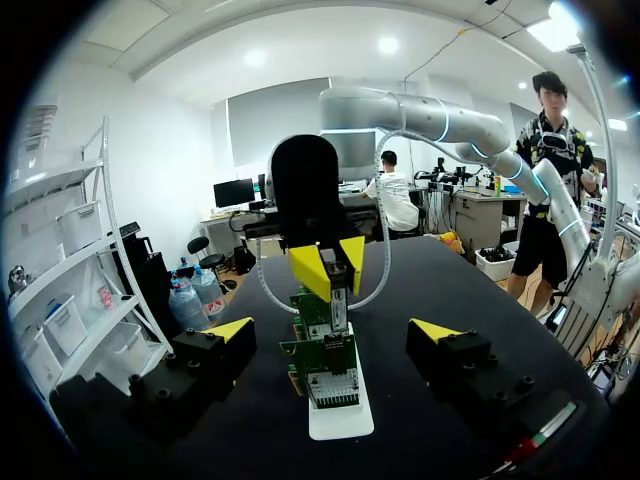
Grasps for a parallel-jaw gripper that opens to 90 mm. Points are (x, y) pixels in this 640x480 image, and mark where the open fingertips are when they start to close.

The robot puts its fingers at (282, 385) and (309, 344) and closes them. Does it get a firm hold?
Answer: Yes

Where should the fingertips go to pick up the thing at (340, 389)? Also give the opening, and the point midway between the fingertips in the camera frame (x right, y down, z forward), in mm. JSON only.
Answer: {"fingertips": [[278, 359], [367, 359]], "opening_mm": 82, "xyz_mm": [-8, 105, 168]}

